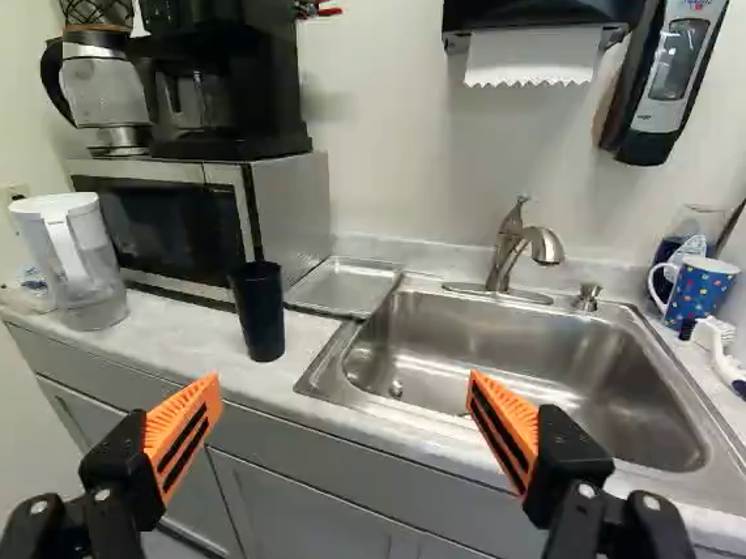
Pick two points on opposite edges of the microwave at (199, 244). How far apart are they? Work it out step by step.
Physical span ≈ 29.6 cm
Opposite edges: (198, 162), (201, 298)
Span in the image = √((201 - 198)² + (298 - 162)²) = 136 px
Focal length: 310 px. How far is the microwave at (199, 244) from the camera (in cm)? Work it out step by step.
Depth = focal length × physical span / span in the image = 310 × 29.6 / 136 = 67.5 cm
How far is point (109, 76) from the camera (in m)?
0.63
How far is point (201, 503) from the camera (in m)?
0.83
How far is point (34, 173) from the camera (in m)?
0.76
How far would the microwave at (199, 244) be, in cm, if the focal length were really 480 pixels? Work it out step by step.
Depth = focal length × physical span / span in the image = 480 × 29.6 / 136 = 104.5 cm
